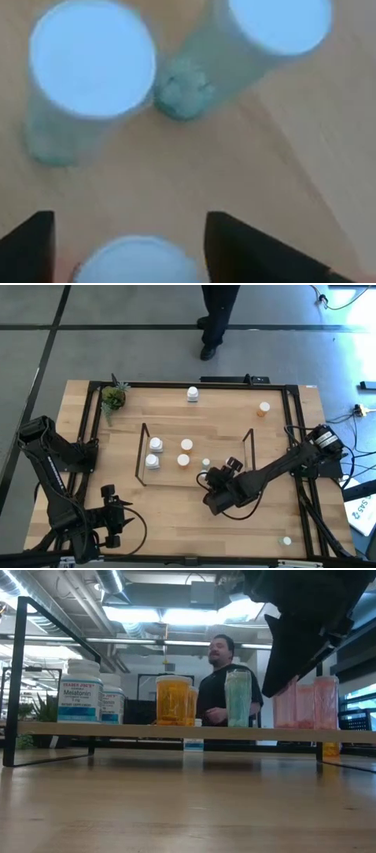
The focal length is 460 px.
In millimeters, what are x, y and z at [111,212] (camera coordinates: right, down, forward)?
(-25, 23, 146)

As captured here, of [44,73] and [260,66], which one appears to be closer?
[44,73]

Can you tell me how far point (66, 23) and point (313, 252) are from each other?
4.86 inches

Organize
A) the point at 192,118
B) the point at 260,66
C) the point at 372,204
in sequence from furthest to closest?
the point at 372,204 → the point at 192,118 → the point at 260,66

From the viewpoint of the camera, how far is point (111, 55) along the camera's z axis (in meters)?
0.091

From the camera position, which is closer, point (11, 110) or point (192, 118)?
point (11, 110)

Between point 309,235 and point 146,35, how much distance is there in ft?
0.353

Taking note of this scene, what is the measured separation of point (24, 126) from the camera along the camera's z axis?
0.461 feet

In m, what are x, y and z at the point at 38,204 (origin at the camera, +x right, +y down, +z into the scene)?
(-0.047, 0.020, 0.137)

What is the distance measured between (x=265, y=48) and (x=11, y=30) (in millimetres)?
87

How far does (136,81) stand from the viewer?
91mm

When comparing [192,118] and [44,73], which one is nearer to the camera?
[44,73]

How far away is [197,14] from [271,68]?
0.069 m

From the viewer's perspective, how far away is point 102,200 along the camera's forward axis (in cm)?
14.5

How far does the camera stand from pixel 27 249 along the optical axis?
0.074 m

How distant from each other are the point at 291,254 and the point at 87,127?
4.6 cm

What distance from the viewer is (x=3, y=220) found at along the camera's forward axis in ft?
0.431

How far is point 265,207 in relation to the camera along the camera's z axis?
0.168 metres

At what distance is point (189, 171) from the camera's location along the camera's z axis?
160 mm

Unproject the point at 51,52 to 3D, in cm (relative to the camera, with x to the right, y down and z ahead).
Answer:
(-2.7, -1.7, 8.5)

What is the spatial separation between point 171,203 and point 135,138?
2.5cm

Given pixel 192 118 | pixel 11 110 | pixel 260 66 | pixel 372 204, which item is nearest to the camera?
pixel 260 66

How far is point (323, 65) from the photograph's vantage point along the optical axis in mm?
193
